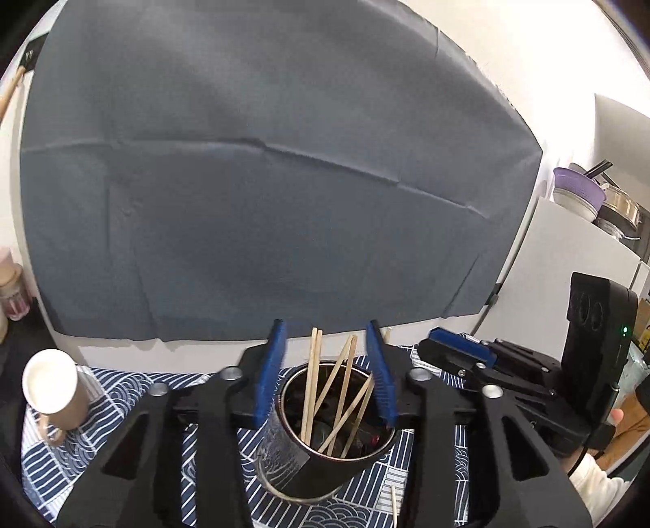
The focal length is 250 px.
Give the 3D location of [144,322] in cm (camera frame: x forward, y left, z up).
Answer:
(30.8, 28.1, -9.0)

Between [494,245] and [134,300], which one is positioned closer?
[134,300]

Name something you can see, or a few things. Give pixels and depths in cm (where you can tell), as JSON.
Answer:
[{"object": "black cup", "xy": [301, 459], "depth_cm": 13.7}, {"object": "beige mug", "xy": [53, 386]}, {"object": "blue-and-white patterned cloth", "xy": [122, 398]}]

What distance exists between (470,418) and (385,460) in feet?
1.006

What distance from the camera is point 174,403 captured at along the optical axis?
0.210 feet

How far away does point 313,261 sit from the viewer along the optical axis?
376mm

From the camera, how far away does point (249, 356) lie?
0.092m

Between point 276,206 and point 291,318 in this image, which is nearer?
point 276,206

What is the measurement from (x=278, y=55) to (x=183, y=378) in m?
0.450

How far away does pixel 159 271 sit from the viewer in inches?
11.23

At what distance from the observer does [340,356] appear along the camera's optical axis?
0.705 ft

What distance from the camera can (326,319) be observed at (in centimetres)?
45.4

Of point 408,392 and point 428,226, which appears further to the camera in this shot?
point 428,226

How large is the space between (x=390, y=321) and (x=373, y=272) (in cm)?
16.9

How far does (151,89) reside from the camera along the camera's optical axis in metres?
0.173

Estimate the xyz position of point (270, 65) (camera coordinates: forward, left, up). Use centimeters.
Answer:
(21.5, 6.2, 23.0)

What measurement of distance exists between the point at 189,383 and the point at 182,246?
0.646 feet

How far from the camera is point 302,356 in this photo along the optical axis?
16.72 inches
